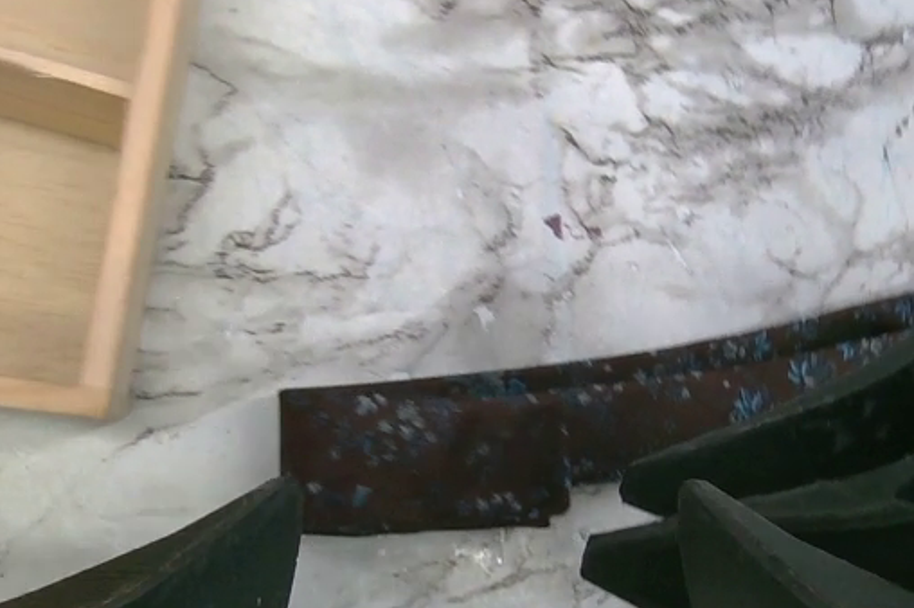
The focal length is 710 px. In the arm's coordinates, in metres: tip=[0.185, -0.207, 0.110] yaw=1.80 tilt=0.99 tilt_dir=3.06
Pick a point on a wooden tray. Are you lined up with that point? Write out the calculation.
Wooden tray: at (69, 141)
Spot straight below the gripper: (412, 480)
Gap right in the image: about -0.092 m
Gap up in the image: about 0.096 m
Image right, in the arm's axes = (cos(yaw), sin(yaw)) = (cos(1.80), sin(1.80)) = (-0.227, 0.974)
Image up, in the arm's axes = (-sin(yaw), cos(yaw)) = (-0.974, -0.227)
Move = gap right * image right + gap up * image up = -0.092 * (-0.227, 0.974) + 0.096 * (-0.974, -0.227) = (-0.073, -0.111) m
Target = tip + move = (0.185, -0.207) + (-0.073, -0.111) = (0.112, -0.318) m
Length of the move = sqrt((-0.073)^2 + (-0.111)^2) = 0.133 m
Lined up (within 0.02 m)? 0.133 >= 0.02, so no
